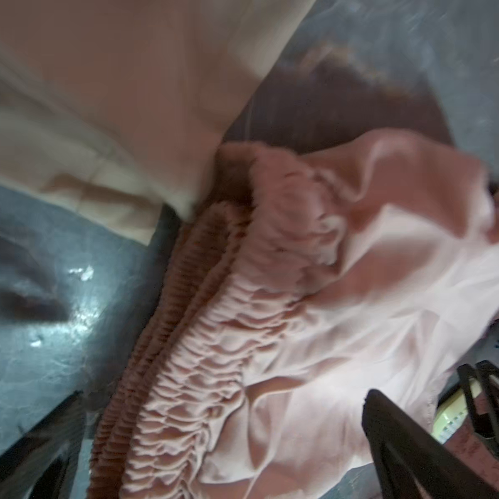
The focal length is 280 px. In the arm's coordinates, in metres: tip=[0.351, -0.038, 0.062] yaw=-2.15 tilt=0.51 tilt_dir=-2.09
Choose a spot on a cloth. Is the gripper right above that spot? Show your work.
Cloth: at (353, 258)
Spot straight below the gripper: (208, 385)
Offset right in the image ≈ 0.051 m
Offset up in the image ≈ 0.042 m
Image right, in the arm's axes = (cos(yaw), sin(yaw)) = (cos(-2.15), sin(-2.15)) = (-0.547, -0.837)
Image up, in the arm's axes = (-sin(yaw), cos(yaw)) = (0.837, -0.547)
Move = offset right × image right + offset up × image up = 0.051 × (-0.547, -0.837) + 0.042 × (0.837, -0.547) = (0.007, -0.066) m
New position = tip + move = (0.351, -0.038) + (0.007, -0.066) = (0.358, -0.104) m
Distance to move = √(0.007² + (-0.066)²) = 0.066 m
Lined up (within 0.02 m)? 0.066 ≥ 0.02, so no
